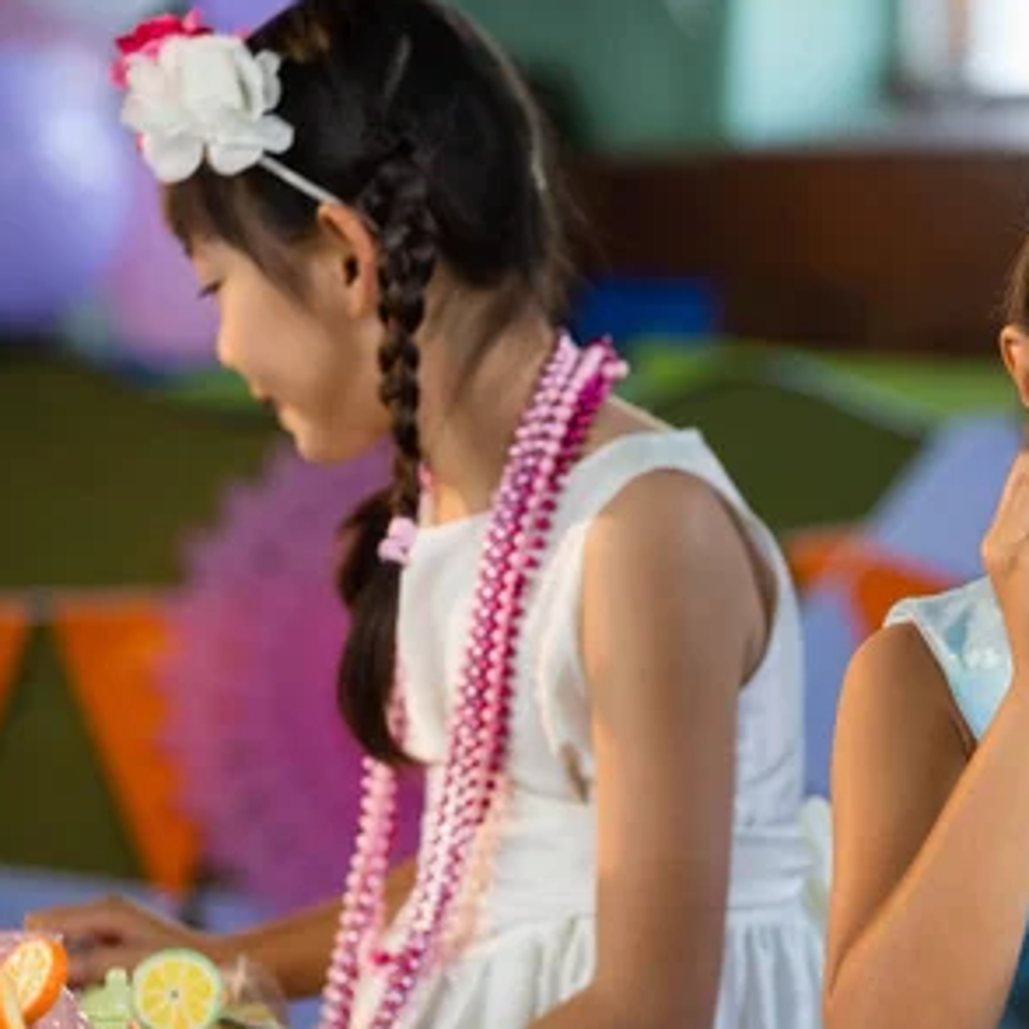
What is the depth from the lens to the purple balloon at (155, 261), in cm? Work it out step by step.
Edges: (138, 191), (214, 358)
Real size parallel to the image plane ≈ 31.6 cm
Size in the image = sqrt((214 - 138)^2 + (358 - 191)^2) = 183 px
Focal length ≈ 2980 px
Distance from the camera = focal length * real size / size in the image = 2980 * 31.6 / 183 = 514.6 cm
